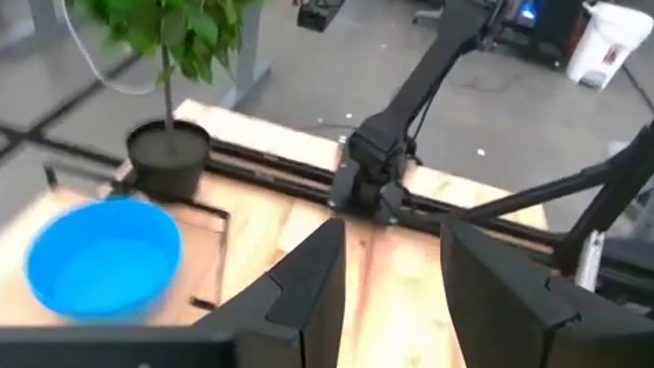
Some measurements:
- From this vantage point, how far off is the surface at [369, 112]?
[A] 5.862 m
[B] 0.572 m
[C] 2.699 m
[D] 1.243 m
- [C] 2.699 m
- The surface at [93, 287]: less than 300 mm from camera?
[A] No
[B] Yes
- [A] No
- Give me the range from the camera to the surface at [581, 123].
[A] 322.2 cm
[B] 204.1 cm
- [A] 322.2 cm
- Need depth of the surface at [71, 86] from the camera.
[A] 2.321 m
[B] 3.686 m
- [A] 2.321 m
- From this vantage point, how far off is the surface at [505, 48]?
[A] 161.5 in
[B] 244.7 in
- [A] 161.5 in
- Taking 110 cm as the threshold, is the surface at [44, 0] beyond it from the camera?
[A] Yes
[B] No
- [A] Yes
